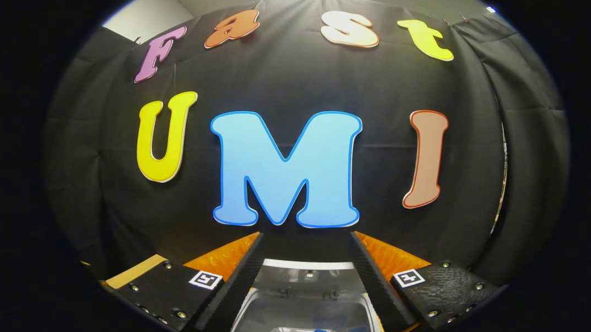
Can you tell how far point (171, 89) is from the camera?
40.3 cm.
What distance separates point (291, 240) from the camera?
38.5 cm.
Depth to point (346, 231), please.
37.2 cm.
